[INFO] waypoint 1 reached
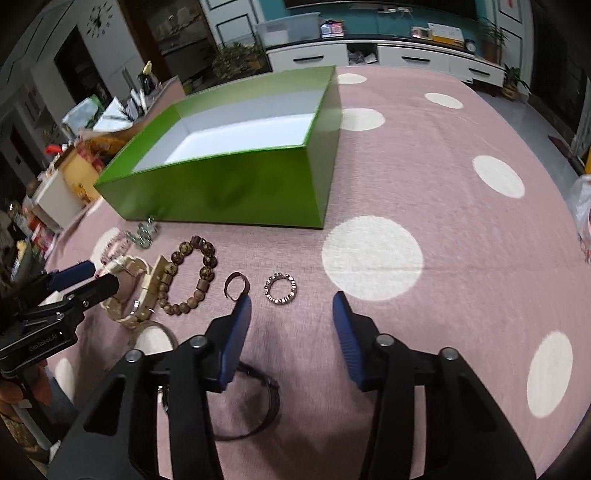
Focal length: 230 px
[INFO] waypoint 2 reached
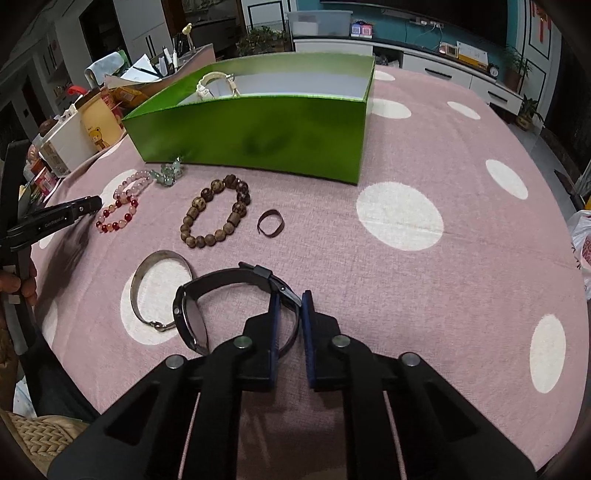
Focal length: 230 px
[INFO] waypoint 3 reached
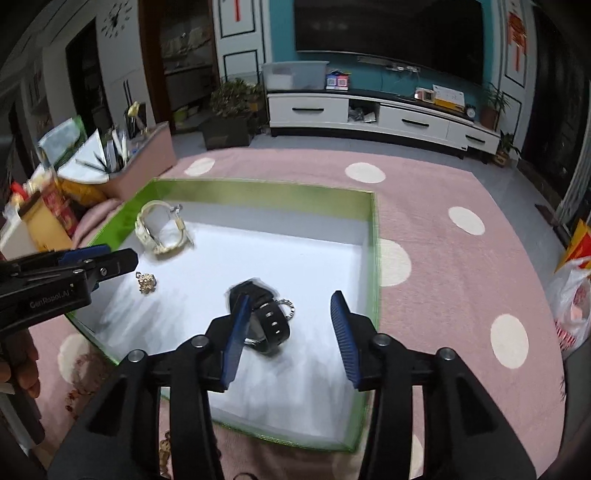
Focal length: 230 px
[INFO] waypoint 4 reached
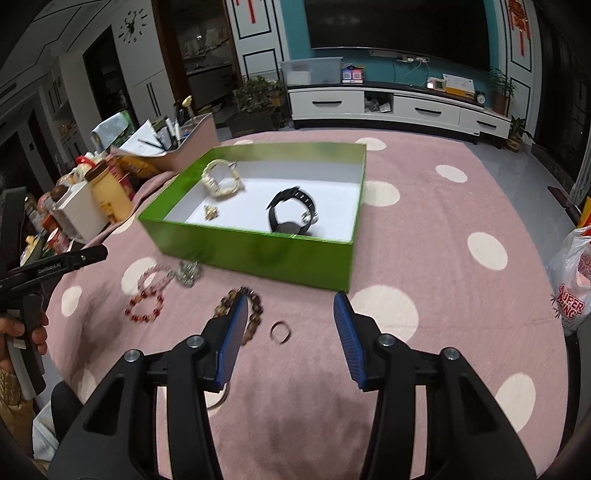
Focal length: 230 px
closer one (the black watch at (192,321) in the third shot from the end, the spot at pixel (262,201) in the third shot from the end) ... black watch at (192,321) in the third shot from the end
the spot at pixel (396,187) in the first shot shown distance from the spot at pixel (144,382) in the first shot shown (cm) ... 21
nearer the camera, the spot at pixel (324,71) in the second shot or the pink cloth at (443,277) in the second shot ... pink cloth at (443,277) in the second shot
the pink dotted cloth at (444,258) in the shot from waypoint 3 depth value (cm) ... 23
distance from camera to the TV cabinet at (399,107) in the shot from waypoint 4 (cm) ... 142
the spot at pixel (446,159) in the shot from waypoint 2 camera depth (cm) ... 19
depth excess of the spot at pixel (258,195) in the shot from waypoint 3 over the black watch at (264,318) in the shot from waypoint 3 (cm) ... 10
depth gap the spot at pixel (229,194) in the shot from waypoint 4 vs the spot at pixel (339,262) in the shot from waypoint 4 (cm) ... 19
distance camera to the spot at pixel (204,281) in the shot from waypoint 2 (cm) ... 13
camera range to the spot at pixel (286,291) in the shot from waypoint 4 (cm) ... 24
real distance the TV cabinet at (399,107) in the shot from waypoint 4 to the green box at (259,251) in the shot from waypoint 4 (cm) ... 182
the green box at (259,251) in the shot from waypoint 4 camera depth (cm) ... 21
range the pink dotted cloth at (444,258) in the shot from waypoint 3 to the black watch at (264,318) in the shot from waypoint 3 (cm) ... 22
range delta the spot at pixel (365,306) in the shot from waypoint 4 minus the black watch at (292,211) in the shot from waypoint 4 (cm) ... -12
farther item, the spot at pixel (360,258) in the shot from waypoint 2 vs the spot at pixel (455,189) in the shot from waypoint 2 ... spot at pixel (455,189) in the shot from waypoint 2
